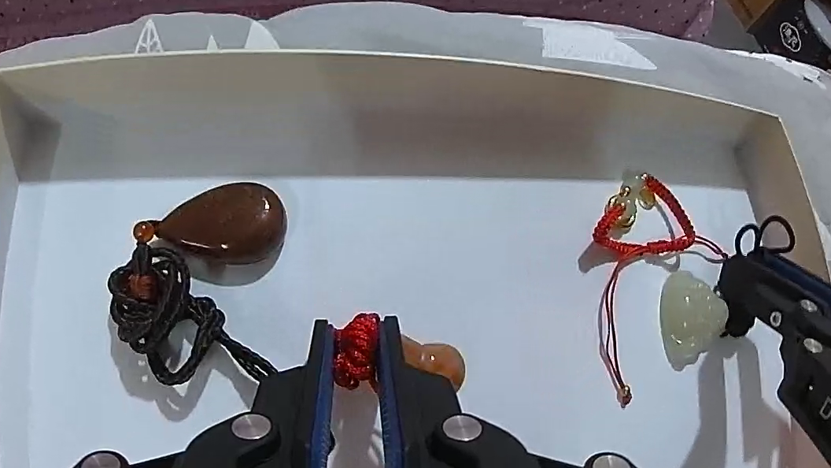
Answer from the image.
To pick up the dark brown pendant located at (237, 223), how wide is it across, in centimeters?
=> 2.1 cm wide.
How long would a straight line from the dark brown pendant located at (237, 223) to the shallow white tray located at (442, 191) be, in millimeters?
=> roughly 67 mm
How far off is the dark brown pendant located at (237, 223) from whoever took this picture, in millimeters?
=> Roughly 136 mm from the viewpoint.
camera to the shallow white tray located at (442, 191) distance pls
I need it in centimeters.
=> About 15.9 cm from the camera.
